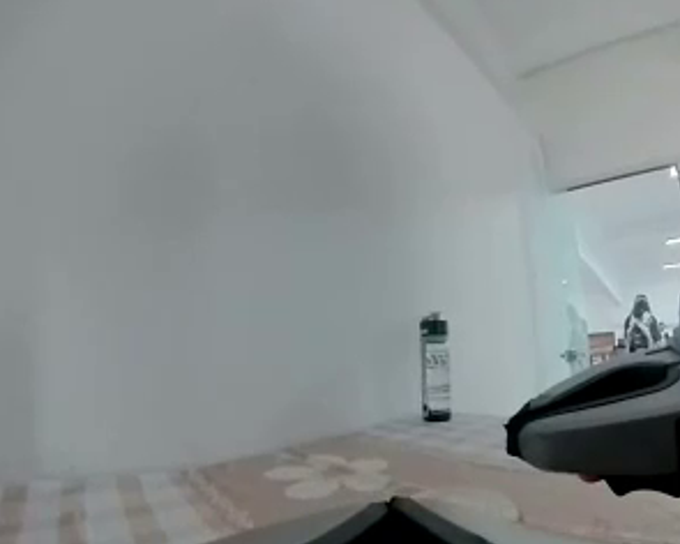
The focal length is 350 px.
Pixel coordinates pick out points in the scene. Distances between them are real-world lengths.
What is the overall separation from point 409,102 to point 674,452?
3.923 ft

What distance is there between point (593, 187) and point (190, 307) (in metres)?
2.949

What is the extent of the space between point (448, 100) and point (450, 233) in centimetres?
61.4

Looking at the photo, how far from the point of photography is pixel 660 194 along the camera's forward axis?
198.3 centimetres

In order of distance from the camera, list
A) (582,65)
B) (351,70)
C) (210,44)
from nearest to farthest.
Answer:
(210,44), (351,70), (582,65)

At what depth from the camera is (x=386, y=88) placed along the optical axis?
1.022m

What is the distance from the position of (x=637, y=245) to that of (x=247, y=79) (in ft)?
9.577

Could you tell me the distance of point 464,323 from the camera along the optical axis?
1.049 metres

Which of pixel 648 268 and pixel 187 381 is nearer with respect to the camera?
pixel 187 381

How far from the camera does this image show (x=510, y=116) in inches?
72.54

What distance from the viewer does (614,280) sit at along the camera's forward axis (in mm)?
2320

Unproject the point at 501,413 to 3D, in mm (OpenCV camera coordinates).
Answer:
(589, 519, 1116)

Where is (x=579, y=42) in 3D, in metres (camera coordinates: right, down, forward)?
(1.648, -1.765, 1.989)

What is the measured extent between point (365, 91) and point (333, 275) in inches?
22.22

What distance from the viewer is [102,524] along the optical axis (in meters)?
0.265

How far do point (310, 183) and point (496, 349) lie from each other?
0.900 m

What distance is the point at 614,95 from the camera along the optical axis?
6.633 ft

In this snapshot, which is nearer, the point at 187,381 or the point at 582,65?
the point at 187,381

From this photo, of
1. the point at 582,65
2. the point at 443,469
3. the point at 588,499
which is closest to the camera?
the point at 588,499

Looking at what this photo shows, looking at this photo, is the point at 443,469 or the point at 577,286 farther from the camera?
the point at 577,286

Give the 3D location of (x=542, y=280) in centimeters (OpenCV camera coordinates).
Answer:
(108.0, 1.9, 166.7)

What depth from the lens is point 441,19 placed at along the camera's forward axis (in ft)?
4.865

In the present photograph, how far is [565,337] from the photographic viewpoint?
1784 millimetres
